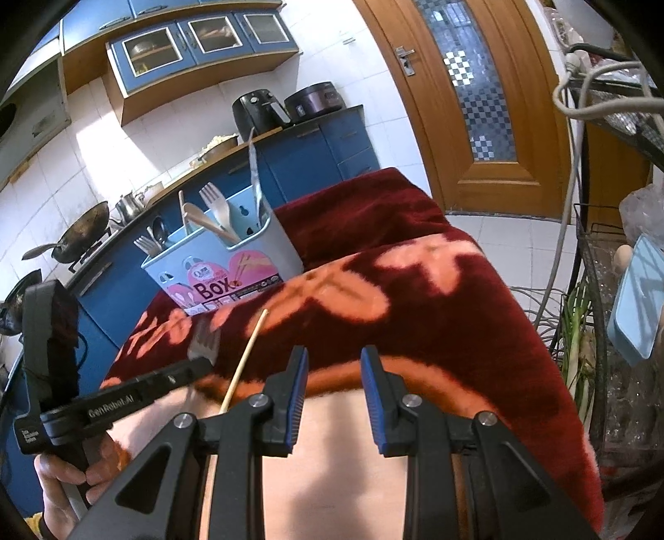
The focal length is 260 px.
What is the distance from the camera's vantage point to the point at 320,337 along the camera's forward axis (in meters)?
0.191

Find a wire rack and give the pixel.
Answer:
(614, 290)

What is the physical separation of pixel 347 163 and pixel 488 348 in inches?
51.64

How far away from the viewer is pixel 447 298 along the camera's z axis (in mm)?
168

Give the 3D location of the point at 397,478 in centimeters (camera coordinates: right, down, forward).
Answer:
(3.1, 9.0, 9.4)

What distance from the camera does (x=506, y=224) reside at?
1113 mm

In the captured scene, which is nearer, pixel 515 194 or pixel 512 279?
pixel 512 279

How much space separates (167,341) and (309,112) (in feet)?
4.460

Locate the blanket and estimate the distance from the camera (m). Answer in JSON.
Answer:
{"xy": [415, 290], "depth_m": 0.188}

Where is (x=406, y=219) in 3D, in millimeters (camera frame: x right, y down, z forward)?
(86, -80, 281)

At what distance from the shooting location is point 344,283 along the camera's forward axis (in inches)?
9.01

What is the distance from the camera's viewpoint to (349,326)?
188 mm

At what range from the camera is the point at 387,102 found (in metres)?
1.120

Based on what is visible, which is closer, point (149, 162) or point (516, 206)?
point (149, 162)

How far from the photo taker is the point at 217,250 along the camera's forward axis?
250mm

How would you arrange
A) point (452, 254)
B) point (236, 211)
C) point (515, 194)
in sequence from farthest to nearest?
1. point (515, 194)
2. point (236, 211)
3. point (452, 254)

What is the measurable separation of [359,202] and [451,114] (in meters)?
1.123

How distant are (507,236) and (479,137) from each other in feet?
1.741

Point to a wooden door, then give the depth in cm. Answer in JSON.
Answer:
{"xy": [477, 104], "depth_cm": 85.4}

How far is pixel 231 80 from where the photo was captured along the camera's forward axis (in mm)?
1095
